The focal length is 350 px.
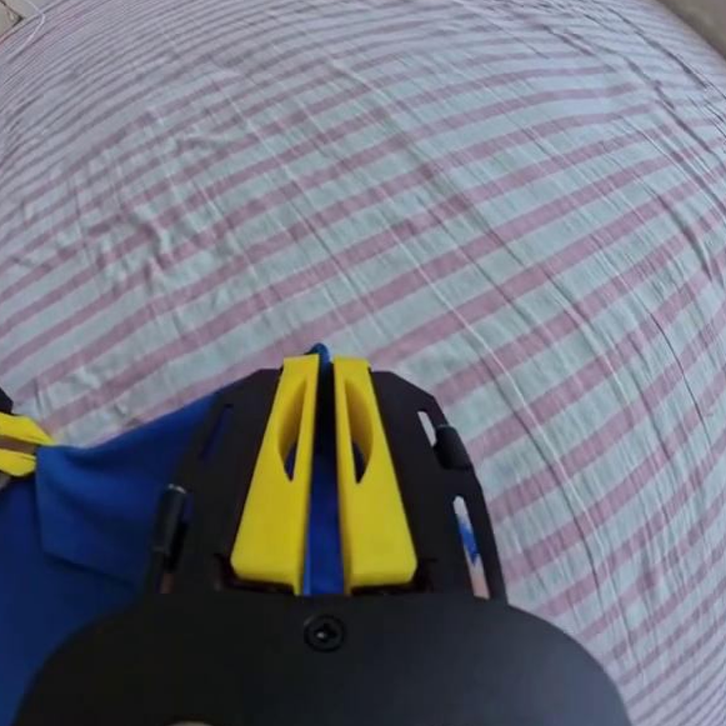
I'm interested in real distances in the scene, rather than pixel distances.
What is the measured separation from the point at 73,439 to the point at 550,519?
1.337ft

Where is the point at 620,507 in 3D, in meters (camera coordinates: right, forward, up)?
(0.207, 0.223, -0.113)

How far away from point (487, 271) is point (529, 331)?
61mm

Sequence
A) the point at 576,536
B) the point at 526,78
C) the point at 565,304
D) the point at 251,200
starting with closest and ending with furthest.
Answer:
the point at 576,536 < the point at 565,304 < the point at 251,200 < the point at 526,78

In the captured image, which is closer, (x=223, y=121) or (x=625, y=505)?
(x=625, y=505)

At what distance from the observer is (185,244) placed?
294 millimetres

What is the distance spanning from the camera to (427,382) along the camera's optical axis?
0.849 ft

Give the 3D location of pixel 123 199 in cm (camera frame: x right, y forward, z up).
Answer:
(-26.3, 30.6, 18.4)

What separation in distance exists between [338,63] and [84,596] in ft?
2.11

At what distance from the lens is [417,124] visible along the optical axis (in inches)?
12.67

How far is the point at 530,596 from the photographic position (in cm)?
20.9

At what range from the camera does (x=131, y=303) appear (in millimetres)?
280

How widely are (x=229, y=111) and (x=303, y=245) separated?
226mm

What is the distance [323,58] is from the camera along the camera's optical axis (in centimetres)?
35.4

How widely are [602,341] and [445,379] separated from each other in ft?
0.47

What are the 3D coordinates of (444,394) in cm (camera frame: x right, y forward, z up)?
(6.0, 25.5, -2.3)

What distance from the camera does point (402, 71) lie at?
344mm

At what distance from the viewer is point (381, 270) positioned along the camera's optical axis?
0.29 m

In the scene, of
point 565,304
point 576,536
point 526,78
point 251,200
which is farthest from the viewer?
point 526,78

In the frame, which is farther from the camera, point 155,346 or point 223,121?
point 223,121

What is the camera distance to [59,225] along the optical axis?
0.980ft

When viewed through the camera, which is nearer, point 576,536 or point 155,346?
point 576,536

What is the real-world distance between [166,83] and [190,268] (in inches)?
13.36
